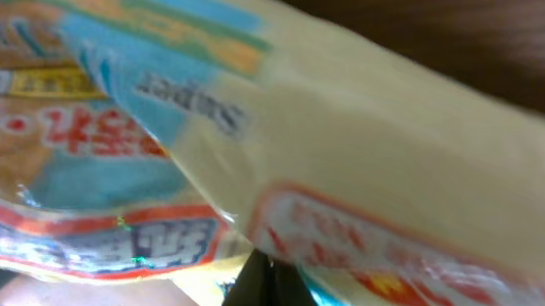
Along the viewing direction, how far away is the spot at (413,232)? around 83 mm
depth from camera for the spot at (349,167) around 84 mm
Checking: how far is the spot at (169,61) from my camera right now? around 91 mm
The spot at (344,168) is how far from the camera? around 84 mm
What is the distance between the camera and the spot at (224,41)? around 89 mm
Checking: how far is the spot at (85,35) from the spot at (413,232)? around 106 mm
